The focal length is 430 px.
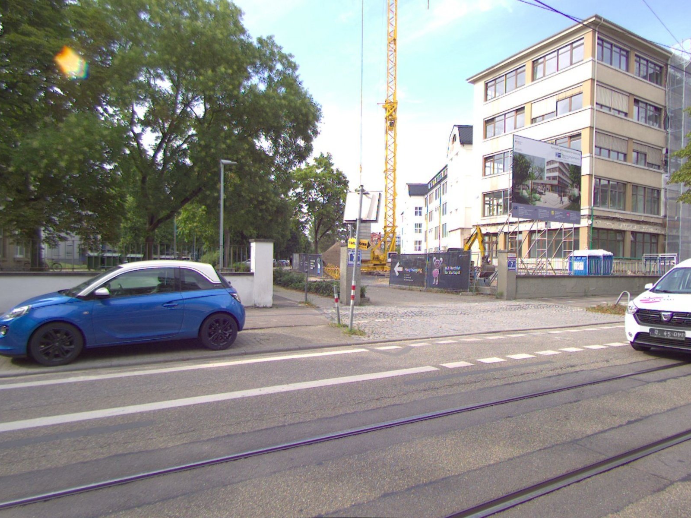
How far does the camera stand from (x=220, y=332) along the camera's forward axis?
7.41 metres

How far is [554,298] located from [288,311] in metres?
11.7

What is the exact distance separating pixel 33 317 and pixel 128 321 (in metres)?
1.18

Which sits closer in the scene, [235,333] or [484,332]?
[235,333]

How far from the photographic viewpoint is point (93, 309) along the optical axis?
638cm

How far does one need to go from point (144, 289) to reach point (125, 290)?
28 centimetres

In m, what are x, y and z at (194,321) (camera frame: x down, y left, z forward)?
(1.00, 2.51, 7.14)

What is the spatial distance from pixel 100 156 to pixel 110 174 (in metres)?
0.67

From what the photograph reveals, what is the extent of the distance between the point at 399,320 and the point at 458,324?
1.48 m

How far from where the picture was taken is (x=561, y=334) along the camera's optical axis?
9043 mm

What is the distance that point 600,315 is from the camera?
43.4 ft

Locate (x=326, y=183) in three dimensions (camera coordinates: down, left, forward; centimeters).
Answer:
(-715, 181, 4190)

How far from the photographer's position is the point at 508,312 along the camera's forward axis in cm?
1324

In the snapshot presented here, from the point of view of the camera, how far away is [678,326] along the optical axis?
7227 millimetres

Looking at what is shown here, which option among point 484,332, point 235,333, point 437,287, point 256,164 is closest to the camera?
point 235,333

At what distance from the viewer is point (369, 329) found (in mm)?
9405

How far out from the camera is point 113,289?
7.86 meters

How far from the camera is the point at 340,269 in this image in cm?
1401

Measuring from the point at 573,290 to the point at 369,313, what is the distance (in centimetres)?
1316

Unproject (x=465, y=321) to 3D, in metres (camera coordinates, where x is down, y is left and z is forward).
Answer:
(1.59, -3.19, 11.17)

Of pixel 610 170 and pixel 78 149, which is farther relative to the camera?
pixel 610 170

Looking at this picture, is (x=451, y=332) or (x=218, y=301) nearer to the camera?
(x=218, y=301)

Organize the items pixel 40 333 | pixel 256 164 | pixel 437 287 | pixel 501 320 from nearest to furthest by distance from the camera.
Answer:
pixel 40 333
pixel 501 320
pixel 256 164
pixel 437 287
